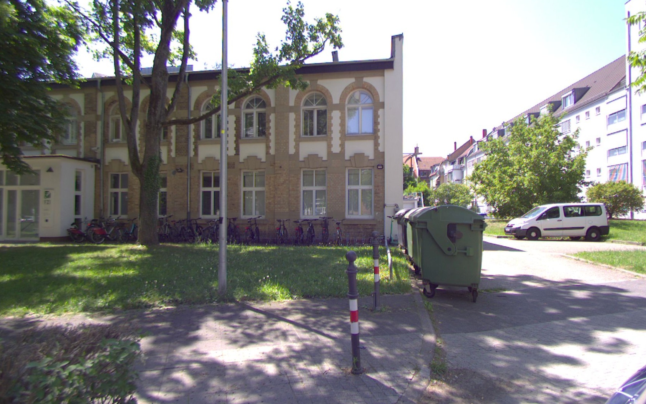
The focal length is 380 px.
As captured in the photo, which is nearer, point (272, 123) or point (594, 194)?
point (272, 123)

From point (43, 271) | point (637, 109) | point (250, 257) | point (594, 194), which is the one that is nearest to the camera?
point (43, 271)

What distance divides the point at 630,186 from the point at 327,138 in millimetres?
27564

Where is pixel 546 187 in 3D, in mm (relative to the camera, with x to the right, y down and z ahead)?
(15911, -1022, 27187)

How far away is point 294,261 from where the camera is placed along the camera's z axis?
29.2ft

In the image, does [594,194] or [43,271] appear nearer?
[43,271]

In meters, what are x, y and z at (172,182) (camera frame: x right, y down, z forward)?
(-7.28, -0.91, 18.37)

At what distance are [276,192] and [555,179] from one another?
66.3ft

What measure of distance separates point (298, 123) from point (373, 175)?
4145 mm

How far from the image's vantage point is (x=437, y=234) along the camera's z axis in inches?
235

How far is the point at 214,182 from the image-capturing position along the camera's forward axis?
22.1m

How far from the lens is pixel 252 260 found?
8831 millimetres

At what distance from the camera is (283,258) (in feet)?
30.0

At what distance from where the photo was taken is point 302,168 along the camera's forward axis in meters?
17.6

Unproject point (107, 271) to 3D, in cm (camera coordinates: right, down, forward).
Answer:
(-429, 132, 755)

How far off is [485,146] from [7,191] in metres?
30.5

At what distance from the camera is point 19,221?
17.5 metres

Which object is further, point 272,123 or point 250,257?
point 272,123

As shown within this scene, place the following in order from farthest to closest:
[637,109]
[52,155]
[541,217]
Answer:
1. [637,109]
2. [541,217]
3. [52,155]

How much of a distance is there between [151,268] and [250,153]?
10491 millimetres

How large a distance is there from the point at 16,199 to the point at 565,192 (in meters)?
31.3

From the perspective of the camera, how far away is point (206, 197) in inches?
752

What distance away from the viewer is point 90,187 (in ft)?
61.7
